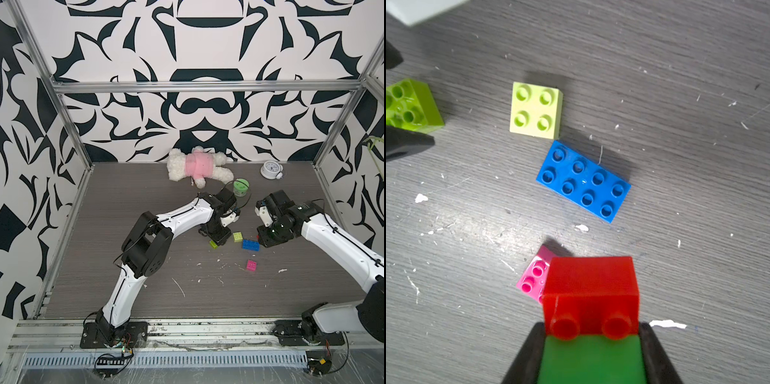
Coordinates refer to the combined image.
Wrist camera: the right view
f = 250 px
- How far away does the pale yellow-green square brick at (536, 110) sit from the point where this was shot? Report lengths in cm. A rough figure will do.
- The depth is 17cm.
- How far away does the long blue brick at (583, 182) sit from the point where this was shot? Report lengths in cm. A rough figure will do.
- The depth is 18cm.
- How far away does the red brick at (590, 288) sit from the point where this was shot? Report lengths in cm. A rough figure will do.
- The depth is 8cm.
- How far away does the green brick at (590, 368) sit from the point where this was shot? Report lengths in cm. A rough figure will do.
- The depth is 7cm.
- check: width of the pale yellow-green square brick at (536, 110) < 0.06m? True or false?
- true
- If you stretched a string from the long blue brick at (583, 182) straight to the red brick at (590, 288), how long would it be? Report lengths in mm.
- Best guess: 108mm.
